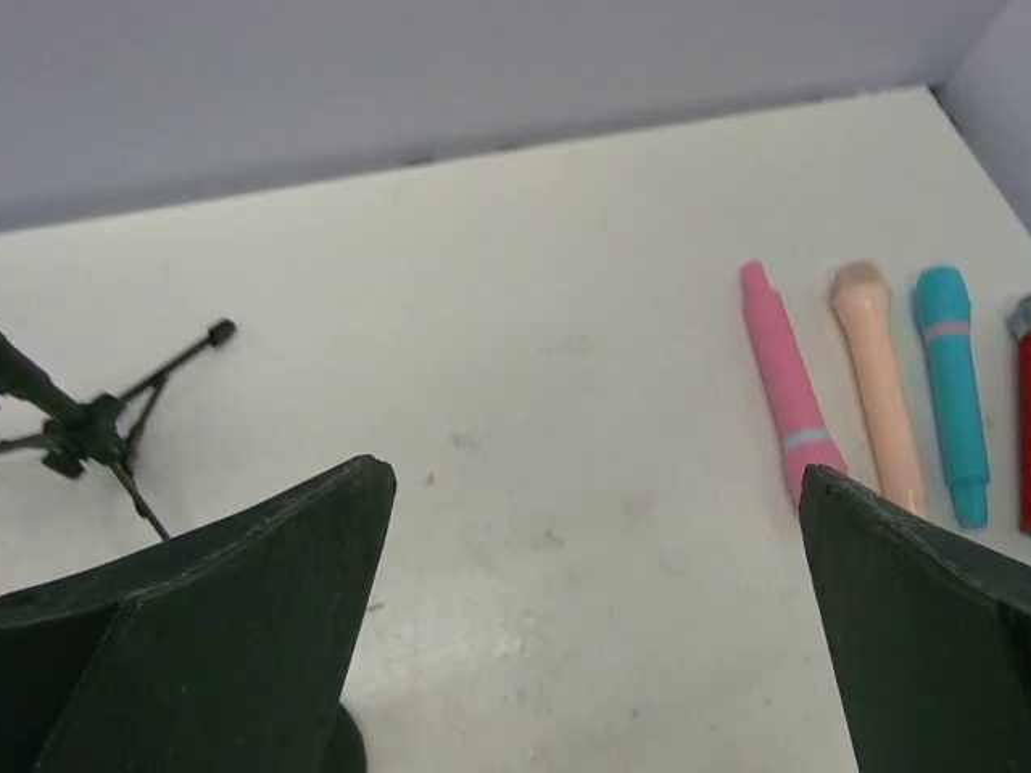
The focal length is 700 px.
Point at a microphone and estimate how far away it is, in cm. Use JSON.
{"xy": [939, 290], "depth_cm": 61.7}
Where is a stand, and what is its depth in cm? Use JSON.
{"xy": [76, 438], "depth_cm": 41.3}
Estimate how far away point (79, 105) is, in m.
0.46
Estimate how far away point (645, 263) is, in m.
0.61
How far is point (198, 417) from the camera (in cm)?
48.6
